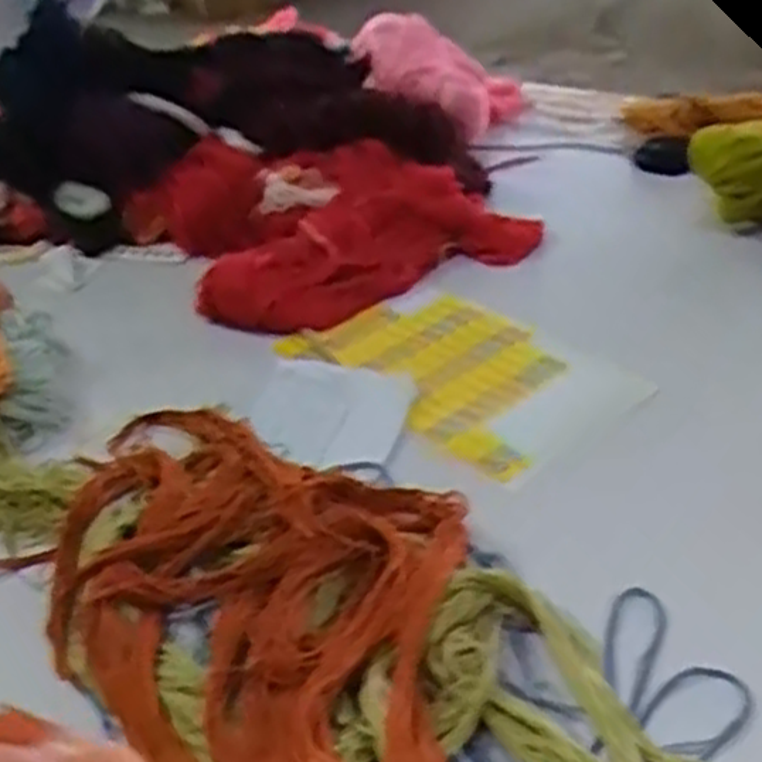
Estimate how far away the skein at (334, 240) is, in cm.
95.9
